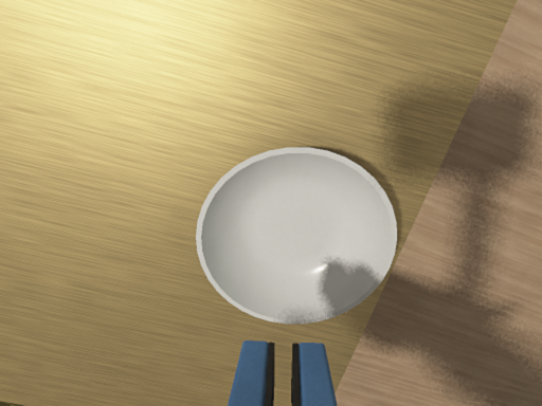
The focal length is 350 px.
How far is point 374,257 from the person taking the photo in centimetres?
20.8

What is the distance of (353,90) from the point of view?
19.1 cm

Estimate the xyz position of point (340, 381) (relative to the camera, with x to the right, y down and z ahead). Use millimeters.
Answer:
(54, 139, 274)

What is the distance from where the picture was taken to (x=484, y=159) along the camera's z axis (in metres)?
0.20

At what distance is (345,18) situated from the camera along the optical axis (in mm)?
178

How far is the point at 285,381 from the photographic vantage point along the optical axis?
0.28m

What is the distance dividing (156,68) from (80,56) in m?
0.04

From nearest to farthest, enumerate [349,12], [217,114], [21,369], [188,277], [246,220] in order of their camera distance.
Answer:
[349,12]
[217,114]
[246,220]
[188,277]
[21,369]

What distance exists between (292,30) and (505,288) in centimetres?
21.7

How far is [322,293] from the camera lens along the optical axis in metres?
0.22

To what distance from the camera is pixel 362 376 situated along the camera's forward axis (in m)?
0.27

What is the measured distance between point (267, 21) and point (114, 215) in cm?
14.6

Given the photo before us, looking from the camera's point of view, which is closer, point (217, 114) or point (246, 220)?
point (217, 114)

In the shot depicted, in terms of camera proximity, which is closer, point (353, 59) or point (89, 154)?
point (353, 59)

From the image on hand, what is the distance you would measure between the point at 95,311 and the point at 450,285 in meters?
0.25

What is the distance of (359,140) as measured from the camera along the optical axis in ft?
0.66

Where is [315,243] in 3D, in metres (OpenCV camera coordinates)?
(0.029, 0.026, 0.223)
